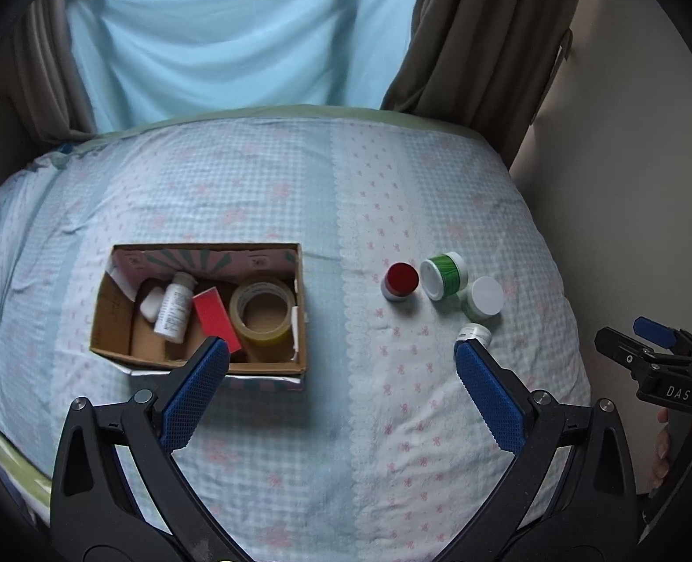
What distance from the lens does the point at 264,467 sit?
0.288m

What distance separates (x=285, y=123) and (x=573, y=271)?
34.07 inches

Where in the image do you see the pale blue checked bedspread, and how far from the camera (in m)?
(300, 433), 0.320 m

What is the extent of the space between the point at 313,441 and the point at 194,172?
0.563 metres

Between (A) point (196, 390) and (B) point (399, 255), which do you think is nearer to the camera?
(A) point (196, 390)

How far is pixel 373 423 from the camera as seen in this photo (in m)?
0.335

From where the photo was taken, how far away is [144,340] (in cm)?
33.4

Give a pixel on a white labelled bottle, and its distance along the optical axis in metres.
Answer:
[175,308], 0.329 metres

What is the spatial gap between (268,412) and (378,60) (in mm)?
992

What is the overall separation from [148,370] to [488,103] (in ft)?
3.408

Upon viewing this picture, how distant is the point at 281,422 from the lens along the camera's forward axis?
12.74 inches

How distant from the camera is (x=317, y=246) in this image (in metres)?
0.445

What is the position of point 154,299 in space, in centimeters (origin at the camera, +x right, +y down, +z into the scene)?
(-30.3, 3.4, 35.0)

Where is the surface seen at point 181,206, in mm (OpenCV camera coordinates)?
(-326, -142, 450)

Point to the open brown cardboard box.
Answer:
(104, 319)

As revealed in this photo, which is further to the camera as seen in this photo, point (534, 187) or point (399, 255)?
point (534, 187)

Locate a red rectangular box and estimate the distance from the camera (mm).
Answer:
(216, 319), 337 mm

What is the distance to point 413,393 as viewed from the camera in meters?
0.359

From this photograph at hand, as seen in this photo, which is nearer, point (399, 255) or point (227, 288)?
point (227, 288)

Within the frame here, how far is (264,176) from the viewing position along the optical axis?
50.1 cm

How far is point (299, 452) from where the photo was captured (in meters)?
0.306
